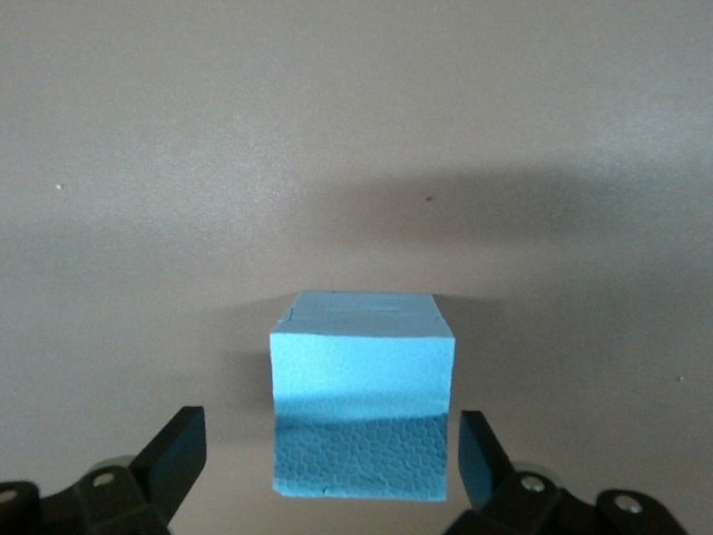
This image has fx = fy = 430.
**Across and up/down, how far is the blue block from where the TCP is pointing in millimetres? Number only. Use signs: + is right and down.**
(+11, -38)

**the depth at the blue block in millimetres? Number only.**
133

